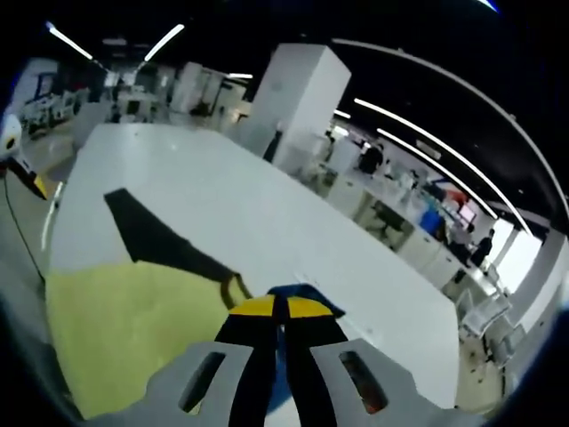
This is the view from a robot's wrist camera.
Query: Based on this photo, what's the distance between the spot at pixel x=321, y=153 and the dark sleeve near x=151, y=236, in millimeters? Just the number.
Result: 2527
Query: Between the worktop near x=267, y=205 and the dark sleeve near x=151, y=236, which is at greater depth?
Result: worktop
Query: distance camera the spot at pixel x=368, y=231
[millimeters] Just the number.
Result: 3061
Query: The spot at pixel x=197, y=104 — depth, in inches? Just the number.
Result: 183.6
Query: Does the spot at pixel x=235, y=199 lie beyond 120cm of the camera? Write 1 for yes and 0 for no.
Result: 0
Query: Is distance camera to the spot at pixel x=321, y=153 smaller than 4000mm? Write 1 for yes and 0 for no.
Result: 1
